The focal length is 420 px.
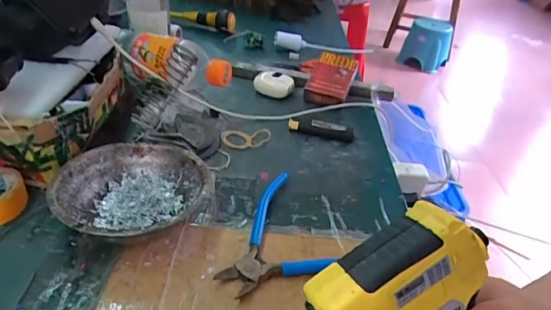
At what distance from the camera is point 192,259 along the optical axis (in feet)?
1.13

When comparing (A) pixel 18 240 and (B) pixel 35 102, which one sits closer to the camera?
(A) pixel 18 240

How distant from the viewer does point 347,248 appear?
0.38m

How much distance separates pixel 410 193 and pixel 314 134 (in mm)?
157

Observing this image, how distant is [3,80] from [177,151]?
0.16 metres

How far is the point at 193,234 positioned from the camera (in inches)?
14.45

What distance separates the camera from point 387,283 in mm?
187

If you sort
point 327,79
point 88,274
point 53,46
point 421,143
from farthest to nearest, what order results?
point 421,143 → point 327,79 → point 53,46 → point 88,274

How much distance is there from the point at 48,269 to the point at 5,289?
0.098 ft

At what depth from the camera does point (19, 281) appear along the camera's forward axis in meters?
0.31

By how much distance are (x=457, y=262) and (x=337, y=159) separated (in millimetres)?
291

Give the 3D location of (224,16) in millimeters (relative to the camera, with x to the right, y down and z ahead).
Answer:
(-90, -245, 735)

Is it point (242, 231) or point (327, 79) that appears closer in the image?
point (242, 231)

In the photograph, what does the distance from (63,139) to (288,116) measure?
26.5 cm

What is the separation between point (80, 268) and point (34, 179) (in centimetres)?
11.6

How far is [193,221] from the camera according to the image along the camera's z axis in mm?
379

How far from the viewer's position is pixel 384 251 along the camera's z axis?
0.639 feet

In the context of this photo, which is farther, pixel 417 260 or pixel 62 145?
pixel 62 145

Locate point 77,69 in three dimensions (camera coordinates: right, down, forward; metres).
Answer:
(-0.208, -0.090, 0.436)

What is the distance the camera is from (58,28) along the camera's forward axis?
409 millimetres

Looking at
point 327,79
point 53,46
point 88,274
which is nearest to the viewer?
point 88,274

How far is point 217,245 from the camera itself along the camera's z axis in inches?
14.08

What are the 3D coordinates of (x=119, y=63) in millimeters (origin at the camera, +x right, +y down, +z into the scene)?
(-179, -106, 478)
